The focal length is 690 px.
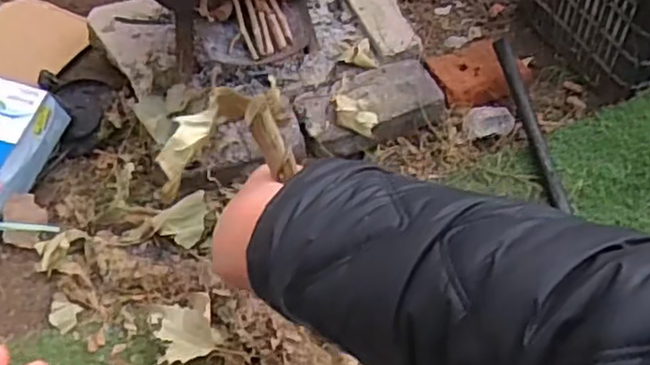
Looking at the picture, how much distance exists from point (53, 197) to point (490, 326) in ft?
3.110

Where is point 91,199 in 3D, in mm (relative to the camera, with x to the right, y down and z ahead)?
(-363, 27, 1074)

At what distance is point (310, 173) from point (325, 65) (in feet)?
2.706

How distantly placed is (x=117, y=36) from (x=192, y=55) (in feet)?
0.641

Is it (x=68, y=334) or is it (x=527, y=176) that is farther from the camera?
(x=527, y=176)

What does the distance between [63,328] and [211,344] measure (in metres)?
0.213

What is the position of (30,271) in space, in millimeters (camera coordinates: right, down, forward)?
(-434, 132, 1020)

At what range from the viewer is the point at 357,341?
32.1cm

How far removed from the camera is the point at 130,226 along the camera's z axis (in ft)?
3.394

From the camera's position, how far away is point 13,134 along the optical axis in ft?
3.471

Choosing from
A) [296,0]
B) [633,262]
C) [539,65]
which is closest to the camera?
[633,262]

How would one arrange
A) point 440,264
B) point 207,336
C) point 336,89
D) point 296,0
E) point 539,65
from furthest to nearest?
point 539,65 > point 336,89 > point 296,0 > point 207,336 > point 440,264

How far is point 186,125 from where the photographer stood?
0.445 m

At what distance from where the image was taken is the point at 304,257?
339mm

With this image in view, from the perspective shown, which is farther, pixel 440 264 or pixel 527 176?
pixel 527 176

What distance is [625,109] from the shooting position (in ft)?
3.588

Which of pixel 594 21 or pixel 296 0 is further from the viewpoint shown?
pixel 594 21

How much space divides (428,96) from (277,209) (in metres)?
0.796

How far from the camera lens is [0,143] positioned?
1049 millimetres

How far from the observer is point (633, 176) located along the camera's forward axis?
1.040m

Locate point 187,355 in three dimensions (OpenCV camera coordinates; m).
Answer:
(-0.179, 0.225, 0.901)

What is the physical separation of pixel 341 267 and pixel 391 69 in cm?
87.7

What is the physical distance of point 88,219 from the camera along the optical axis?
1.060 m
